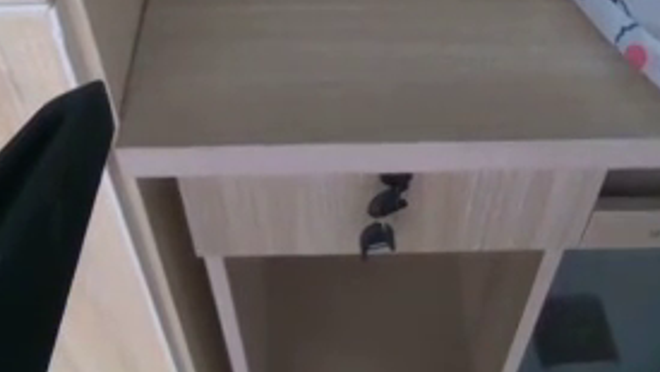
What is the distance between the camera and the spot at pixel x=154, y=73 (millimetres)? No need to be exact. Digits only.
Answer:
506
how far the spot at pixel x=58, y=270 from the spot at pixel x=42, y=205
Answer in millimetres. No need to be exact. Digits only.
Answer:
11
What's the straight distance from the spot at pixel x=39, y=330 over to the spot at pixel x=207, y=337 (millimetres)? No need to be exact. Digits only.
Answer:
675
How far away does the spot at pixel x=207, y=337 sit from the point where this was shot (millimetres)? No need to be exact. Digits only.
Answer:
759
closer one? the spot at pixel x=42, y=205 / the spot at pixel x=596, y=351
Answer:
spot at pixel x=42, y=205
What's the range from the camera to the spot at pixel x=58, y=270 (millimetres)? No need to be exact. Digits only.
Answer:
107
depth from camera for the spot at pixel x=34, y=322
Answer in millimetres. No need to be exact. Digits only.
Answer:
99
